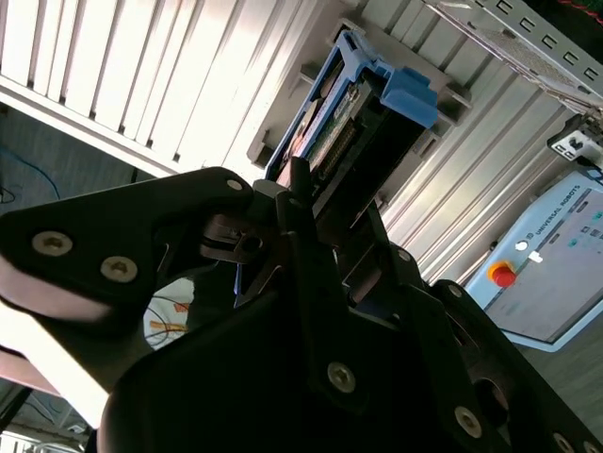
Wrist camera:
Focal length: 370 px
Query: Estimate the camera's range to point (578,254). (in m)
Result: 0.537 m
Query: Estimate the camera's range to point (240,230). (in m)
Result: 0.107 m
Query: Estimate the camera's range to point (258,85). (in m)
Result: 0.459 m
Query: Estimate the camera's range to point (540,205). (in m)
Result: 0.486 m
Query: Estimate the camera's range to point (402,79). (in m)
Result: 0.115 m
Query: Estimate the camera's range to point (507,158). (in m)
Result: 0.492 m
